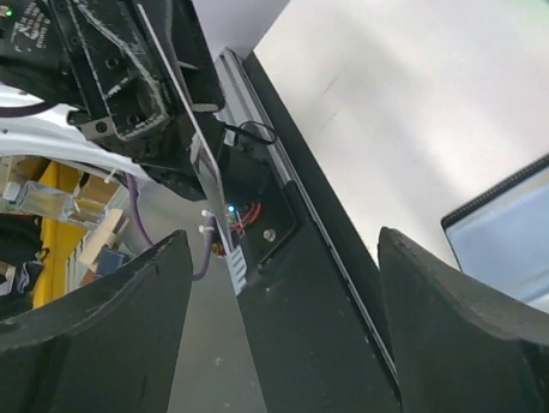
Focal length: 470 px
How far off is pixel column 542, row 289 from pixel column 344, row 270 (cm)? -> 17.6 centimetres
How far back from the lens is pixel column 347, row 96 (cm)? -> 50.0 centimetres
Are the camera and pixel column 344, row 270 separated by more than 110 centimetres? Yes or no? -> No
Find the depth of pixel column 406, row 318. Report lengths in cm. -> 11.7 centimetres
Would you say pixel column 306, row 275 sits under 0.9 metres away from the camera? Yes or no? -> Yes
